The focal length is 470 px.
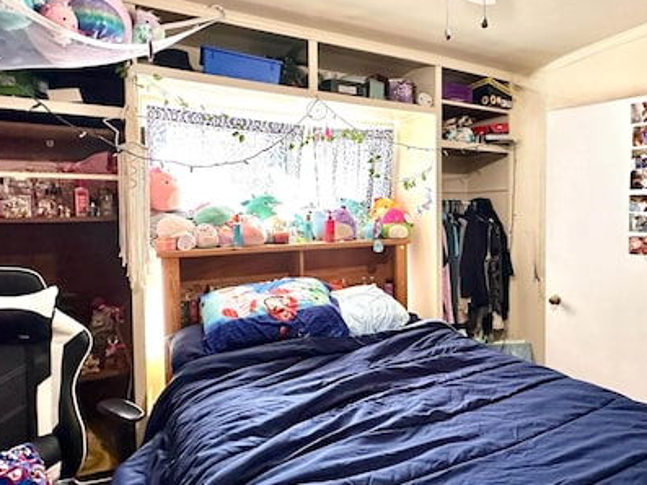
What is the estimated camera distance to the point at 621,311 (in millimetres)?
2403

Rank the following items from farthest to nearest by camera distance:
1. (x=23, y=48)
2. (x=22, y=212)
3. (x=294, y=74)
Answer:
1. (x=294, y=74)
2. (x=22, y=212)
3. (x=23, y=48)

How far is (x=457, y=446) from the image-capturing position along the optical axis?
130 cm

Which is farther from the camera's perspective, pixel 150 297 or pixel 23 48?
pixel 150 297

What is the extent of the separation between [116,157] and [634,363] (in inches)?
109

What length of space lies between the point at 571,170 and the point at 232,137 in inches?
78.1

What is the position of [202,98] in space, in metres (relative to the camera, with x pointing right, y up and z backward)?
(-0.60, 0.75, -2.52)

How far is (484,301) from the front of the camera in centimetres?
318

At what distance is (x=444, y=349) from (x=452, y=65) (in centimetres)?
180

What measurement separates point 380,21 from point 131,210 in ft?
5.01

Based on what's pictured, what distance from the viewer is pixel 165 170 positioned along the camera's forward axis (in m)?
2.56

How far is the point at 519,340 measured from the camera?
322 cm

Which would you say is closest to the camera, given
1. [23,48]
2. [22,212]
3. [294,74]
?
[23,48]

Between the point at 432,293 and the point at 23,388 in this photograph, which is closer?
the point at 23,388

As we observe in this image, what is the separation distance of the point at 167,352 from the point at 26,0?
1.61m

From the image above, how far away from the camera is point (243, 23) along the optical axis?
2.38 meters

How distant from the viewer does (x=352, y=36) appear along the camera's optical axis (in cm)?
260

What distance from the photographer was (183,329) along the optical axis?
8.25 feet

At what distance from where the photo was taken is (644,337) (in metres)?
2.29

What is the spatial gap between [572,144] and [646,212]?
1.96 ft

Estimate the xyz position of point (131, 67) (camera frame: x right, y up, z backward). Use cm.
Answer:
(-80, 76, -214)

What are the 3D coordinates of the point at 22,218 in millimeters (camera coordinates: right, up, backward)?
(-1185, 102, -2099)

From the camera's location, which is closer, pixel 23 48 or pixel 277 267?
pixel 23 48
